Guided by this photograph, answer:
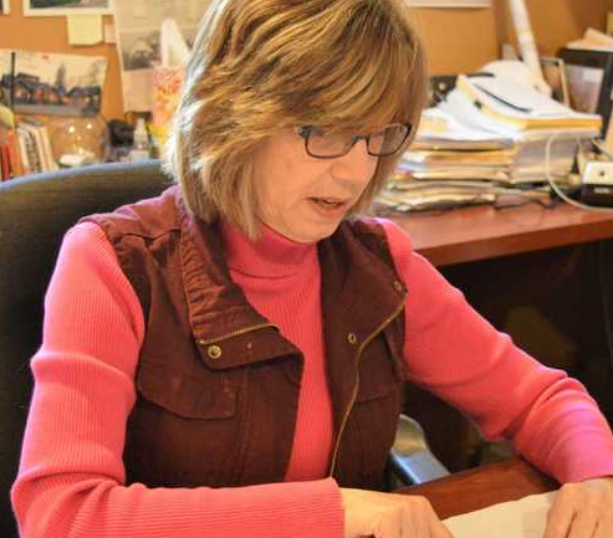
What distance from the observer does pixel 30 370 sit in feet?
3.99

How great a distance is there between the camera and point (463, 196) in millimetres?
2232

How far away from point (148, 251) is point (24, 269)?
140 mm

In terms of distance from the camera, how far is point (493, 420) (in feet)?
4.26

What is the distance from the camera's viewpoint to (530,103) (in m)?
2.38

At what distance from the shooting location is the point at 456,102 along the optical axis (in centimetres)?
244

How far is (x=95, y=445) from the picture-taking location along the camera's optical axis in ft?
3.35

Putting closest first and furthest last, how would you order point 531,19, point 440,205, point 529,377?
point 529,377, point 440,205, point 531,19

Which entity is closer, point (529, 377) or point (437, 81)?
point (529, 377)

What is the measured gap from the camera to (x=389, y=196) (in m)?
2.21

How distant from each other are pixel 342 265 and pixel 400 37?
0.25 meters

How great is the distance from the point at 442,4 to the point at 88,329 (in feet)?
5.76

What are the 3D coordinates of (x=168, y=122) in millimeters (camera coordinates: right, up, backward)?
(-252, 267, -2208)

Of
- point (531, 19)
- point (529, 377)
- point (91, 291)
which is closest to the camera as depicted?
point (91, 291)

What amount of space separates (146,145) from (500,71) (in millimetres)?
823

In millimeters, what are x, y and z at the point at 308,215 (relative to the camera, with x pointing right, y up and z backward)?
(2, 52, -1170)

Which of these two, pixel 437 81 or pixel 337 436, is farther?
pixel 437 81

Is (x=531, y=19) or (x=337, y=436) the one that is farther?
(x=531, y=19)

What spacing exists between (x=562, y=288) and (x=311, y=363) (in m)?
1.69

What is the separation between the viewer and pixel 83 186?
4.15 feet

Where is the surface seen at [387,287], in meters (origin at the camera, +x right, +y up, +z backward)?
(0.08, -0.02, -1.26)

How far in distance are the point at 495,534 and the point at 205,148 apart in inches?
17.8

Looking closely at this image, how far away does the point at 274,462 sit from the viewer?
3.85ft
